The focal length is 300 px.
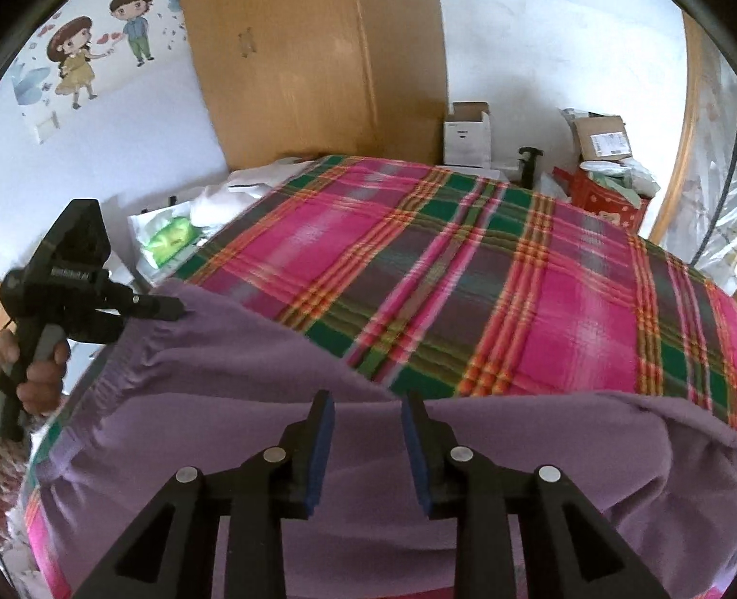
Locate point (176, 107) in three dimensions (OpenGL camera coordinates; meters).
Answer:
(-0.779, 0.808, -0.823)

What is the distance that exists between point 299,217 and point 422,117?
0.808m

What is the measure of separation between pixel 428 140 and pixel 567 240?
885 mm

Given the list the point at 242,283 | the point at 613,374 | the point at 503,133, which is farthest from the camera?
the point at 503,133

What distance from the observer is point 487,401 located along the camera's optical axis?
129 millimetres

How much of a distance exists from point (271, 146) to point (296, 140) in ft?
0.472

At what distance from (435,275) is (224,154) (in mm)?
1289

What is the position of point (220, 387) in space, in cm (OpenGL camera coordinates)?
(-9.3, -5.3, -16.2)

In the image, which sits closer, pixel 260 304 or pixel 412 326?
pixel 412 326

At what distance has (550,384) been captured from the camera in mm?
155

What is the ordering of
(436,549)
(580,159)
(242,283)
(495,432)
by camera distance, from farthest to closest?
(580,159), (242,283), (495,432), (436,549)

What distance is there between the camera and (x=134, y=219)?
0.760 metres

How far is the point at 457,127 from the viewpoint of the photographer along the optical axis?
944 mm

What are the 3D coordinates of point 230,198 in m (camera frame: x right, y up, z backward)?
(-0.291, 0.218, -0.554)

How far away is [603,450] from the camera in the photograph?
0.329 feet

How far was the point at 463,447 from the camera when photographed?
2.96 inches

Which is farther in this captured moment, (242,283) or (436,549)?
(242,283)

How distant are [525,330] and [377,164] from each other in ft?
1.083

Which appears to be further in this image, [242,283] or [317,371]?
[242,283]

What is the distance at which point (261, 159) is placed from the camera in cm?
99.6

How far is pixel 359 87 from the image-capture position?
0.614 metres

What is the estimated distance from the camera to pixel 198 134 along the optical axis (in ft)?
3.194

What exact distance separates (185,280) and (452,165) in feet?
3.469
